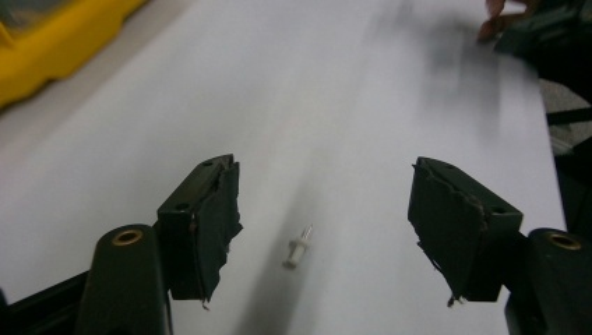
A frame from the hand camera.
Operator: Is it more than 0.07 m from the camera to the spot at pixel column 66, row 30? Return JSON.
Robot: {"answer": true}
Operator: distance camera the spot at pixel column 500, row 176
Measure in metres. Return JSON.
Robot: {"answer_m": 0.219}
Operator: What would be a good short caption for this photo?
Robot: Gripper poised over a tiny pin-like part
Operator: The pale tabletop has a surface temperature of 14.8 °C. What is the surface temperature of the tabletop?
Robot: The tabletop's surface temperature is 14.8 °C.
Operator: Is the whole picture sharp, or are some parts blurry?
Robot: The image is rather soft overall, and the background toward the top is noticeably blurry.
Operator: If I'm looking through this camera, how far away is the small white plastic rivet at column 296, row 249? Measure in metres. Return JSON.
Robot: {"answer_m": 0.158}
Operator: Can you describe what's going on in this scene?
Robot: Two dark gripper fingers are spread apart above a pale tabletop, with a small whitish pin-like piece lying between them. A yellow object sits in the top left corner, and part of a person's hand shows at the top right.
